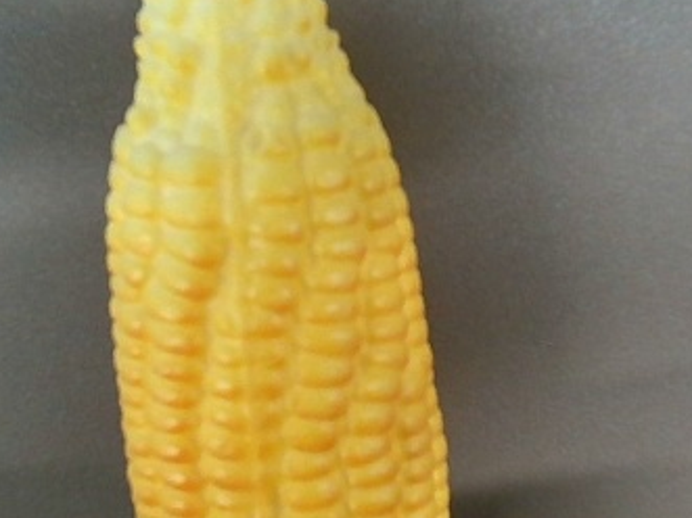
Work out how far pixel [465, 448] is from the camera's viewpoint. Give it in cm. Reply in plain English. It's 14.8 centimeters away.
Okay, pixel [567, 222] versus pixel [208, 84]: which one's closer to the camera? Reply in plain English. Pretty sure it's pixel [208, 84].
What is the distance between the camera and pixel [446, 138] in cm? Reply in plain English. 13.1 centimeters from the camera.
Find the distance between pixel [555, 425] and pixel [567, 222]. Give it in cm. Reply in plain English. It comes to 3.8 centimeters.
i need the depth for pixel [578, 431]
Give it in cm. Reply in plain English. I'd estimate 14.6 centimeters.
